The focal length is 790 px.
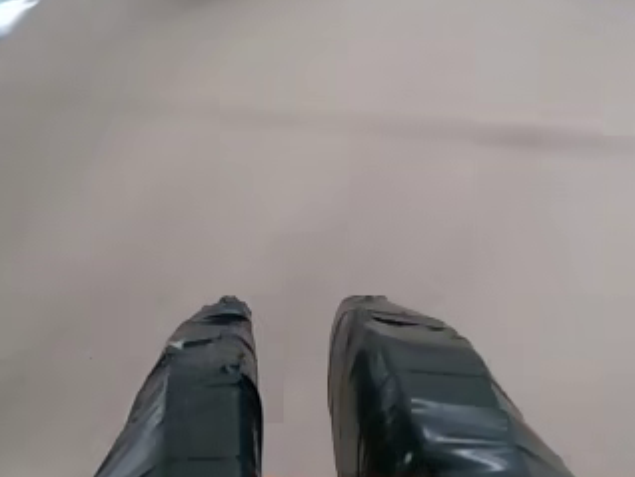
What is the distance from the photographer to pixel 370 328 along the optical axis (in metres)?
0.081

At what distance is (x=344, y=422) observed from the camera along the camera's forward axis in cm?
8.4

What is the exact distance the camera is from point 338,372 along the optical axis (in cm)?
9.2

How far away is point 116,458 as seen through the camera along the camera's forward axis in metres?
0.068

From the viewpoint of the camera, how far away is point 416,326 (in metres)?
0.082
